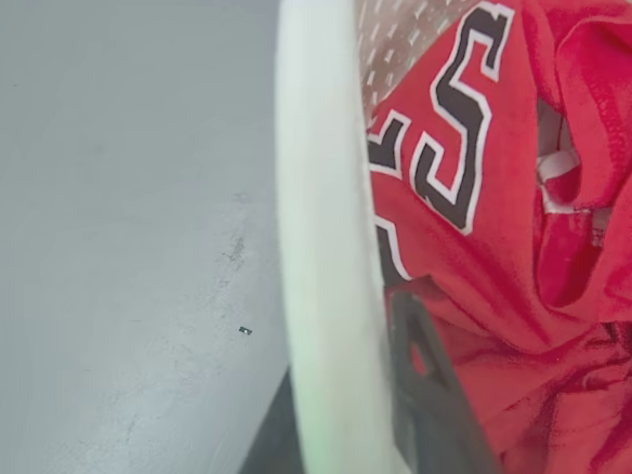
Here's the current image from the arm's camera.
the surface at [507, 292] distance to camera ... 192 mm
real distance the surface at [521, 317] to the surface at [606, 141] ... 76 mm
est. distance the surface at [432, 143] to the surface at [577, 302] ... 81 mm
